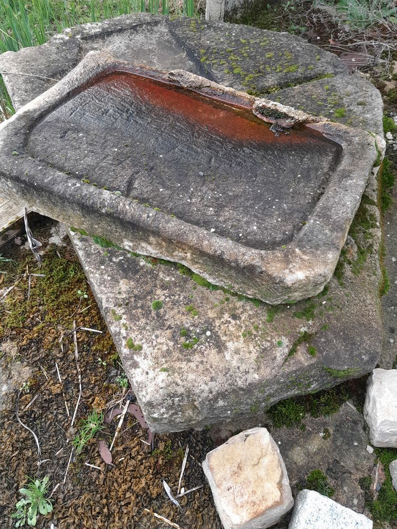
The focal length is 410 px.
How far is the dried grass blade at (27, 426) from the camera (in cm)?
113.6
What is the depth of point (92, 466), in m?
1.09
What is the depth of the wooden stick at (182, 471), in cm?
108.2
